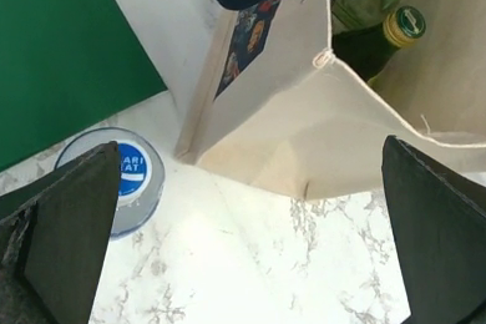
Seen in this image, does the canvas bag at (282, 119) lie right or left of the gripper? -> right
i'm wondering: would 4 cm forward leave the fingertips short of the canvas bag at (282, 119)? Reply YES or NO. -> YES
